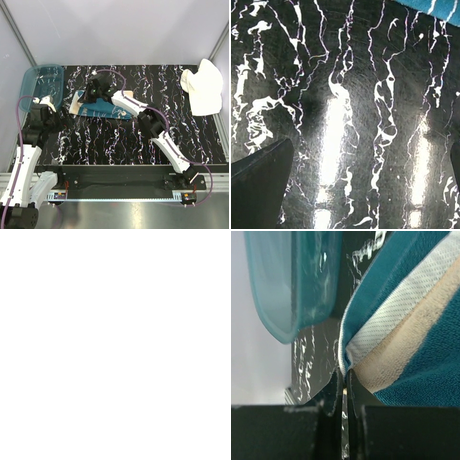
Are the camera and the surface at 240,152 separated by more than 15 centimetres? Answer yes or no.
yes
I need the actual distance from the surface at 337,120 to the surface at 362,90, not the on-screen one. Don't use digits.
four centimetres
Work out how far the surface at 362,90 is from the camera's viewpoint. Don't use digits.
thirty-two centimetres
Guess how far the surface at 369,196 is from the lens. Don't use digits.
thirty-four centimetres
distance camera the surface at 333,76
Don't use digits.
thirty-one centimetres
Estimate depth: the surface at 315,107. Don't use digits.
thirty-one centimetres
